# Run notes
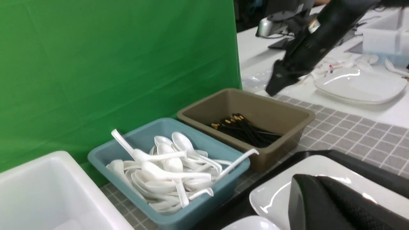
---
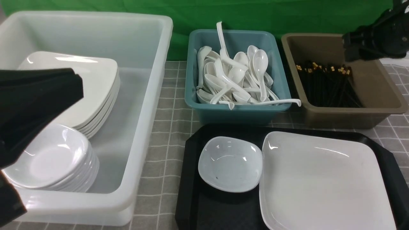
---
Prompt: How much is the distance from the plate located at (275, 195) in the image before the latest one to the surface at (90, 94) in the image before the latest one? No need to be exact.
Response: Approx. 44 cm

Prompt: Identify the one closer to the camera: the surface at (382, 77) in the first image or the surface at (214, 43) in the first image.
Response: The surface at (214, 43) in the first image

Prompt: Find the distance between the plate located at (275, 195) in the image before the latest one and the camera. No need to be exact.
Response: Approx. 59 cm

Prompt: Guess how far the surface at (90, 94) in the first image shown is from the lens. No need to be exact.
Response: Approx. 62 cm

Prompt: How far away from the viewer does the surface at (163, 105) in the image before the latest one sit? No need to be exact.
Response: Approx. 76 cm

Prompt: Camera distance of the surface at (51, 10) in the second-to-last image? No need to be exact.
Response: Approx. 52 cm

